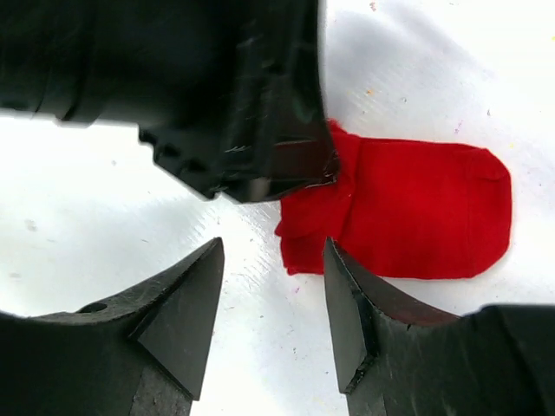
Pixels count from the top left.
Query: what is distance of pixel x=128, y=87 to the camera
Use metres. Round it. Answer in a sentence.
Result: In this image, the depth of pixel x=128, y=87 is roughly 0.09 metres.
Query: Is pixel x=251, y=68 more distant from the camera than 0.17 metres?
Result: No
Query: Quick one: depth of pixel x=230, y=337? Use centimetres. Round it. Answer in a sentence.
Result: The camera is separated from pixel x=230, y=337 by 23 centimetres.
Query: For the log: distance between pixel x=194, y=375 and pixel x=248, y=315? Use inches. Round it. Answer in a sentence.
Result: The estimated distance from pixel x=248, y=315 to pixel x=194, y=375 is 5 inches.
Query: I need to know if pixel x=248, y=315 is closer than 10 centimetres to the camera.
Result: No
